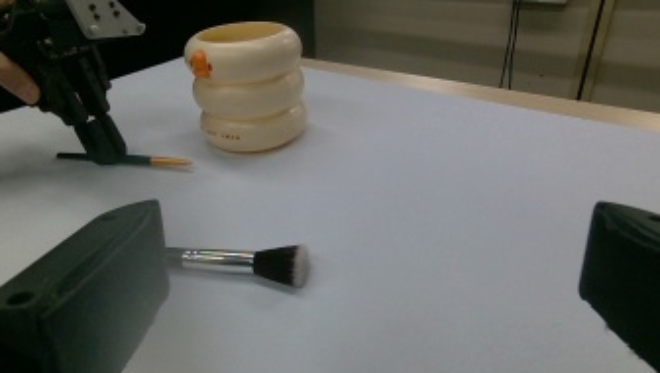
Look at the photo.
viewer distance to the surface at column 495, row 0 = 138 centimeters
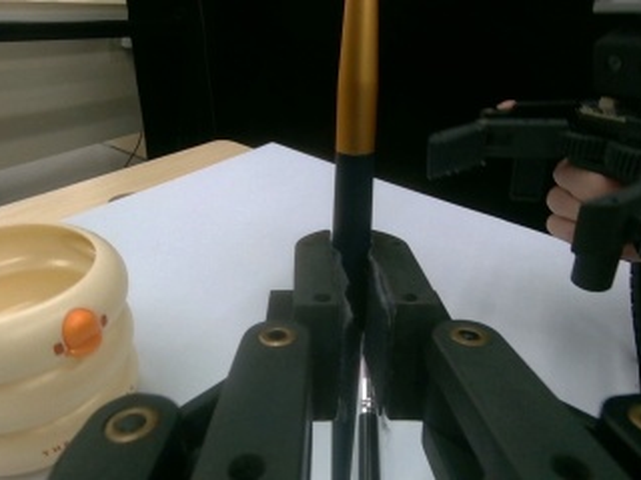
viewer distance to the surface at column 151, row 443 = 5 centimeters
